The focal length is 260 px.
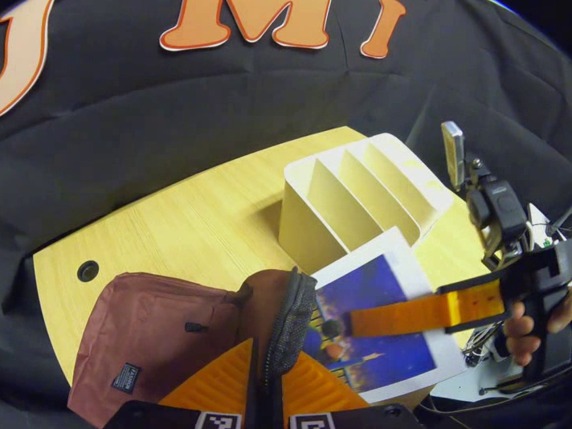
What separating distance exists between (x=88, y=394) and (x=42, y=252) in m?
0.389

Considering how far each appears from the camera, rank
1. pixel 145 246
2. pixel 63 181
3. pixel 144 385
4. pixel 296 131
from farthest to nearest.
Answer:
1. pixel 296 131
2. pixel 145 246
3. pixel 63 181
4. pixel 144 385

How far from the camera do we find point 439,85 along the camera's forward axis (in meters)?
0.878

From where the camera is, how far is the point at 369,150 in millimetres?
549

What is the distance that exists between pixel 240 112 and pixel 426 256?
57.9 centimetres

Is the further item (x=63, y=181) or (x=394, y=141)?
(x=394, y=141)

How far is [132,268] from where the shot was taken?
411 millimetres

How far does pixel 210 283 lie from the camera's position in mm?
426

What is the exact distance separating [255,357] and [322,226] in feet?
0.897

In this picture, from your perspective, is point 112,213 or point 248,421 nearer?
point 248,421

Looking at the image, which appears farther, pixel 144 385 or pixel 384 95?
pixel 384 95

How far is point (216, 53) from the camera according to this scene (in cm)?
35.1

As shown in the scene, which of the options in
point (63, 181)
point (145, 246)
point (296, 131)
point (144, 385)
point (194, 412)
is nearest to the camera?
point (194, 412)

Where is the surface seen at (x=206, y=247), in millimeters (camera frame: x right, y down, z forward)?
(-153, 72, 478)

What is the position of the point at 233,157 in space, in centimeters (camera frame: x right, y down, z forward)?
(-13.8, -17.6, 67.1)

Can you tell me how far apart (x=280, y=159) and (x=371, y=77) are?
441 mm

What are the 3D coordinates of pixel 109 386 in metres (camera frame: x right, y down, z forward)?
(-0.228, 0.252, 0.202)

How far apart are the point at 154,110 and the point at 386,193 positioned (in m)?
0.441

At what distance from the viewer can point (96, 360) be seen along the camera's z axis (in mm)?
219

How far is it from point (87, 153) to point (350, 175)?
19.30 inches

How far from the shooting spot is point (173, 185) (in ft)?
1.909

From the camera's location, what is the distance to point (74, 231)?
17.18 inches

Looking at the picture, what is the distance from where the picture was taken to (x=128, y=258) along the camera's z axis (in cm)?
42.4
